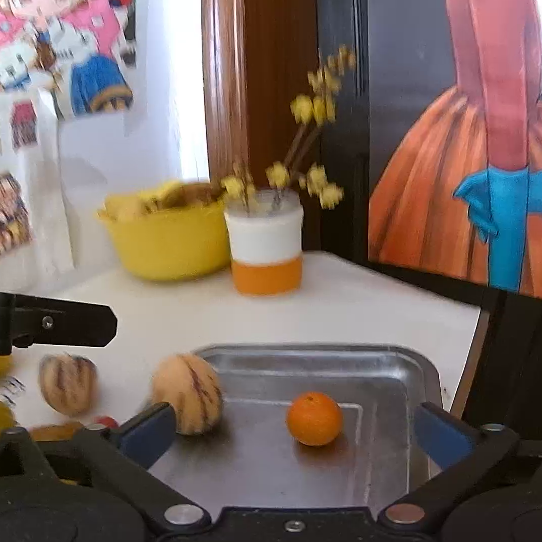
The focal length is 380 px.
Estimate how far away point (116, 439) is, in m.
0.09
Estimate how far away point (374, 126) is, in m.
0.59
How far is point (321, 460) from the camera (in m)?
0.21
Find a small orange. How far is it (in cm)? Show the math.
Position in the image: (314, 417)
Endpoints: (285, 420), (343, 420)
Apparent size = 343 - 285 = 58 px
Real size ≈ 3.4 cm
Distance from the camera = focal length * real size / apparent size = 380 * 3.4 / 58 = 22.3 cm
